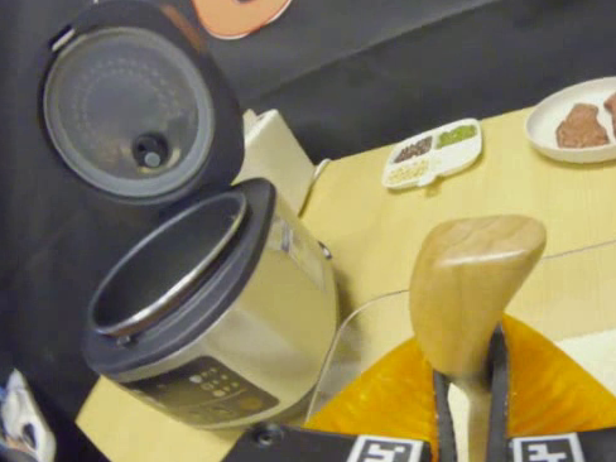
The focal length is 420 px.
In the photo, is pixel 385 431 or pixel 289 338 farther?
pixel 289 338

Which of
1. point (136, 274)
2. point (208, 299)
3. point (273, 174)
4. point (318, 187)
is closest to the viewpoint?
point (208, 299)

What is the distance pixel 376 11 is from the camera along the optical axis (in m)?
0.679

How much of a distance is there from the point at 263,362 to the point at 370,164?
1.772 ft

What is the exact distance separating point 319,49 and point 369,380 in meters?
0.808

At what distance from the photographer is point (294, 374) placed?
26.3 centimetres

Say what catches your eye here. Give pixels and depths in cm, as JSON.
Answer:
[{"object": "wooden spoon", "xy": [472, 288], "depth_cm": 8.7}]

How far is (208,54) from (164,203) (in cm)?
17.3

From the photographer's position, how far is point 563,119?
1.487 feet

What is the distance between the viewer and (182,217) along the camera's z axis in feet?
1.339

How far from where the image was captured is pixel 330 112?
846mm

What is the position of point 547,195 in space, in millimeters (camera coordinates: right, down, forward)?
(253, -39, 377)

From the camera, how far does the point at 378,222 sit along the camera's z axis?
530mm

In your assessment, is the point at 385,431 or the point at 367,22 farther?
the point at 367,22

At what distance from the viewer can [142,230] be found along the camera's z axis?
1.426 feet

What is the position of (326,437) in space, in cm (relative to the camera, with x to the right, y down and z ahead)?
(-0.1, 4.9, 7.6)

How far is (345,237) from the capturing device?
544 mm

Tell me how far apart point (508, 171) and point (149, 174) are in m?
0.431
